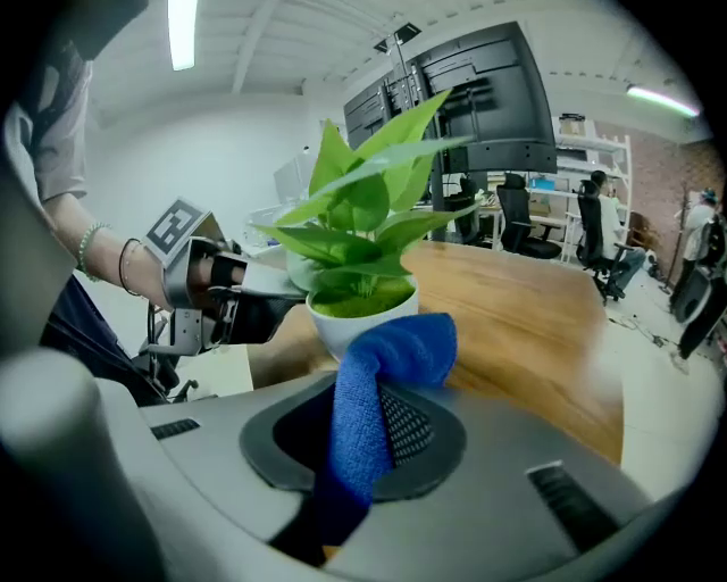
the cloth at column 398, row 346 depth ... 10.6 cm
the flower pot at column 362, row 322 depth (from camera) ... 12.5 cm
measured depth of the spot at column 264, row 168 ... 161.7 cm
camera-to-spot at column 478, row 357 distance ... 15.4 cm
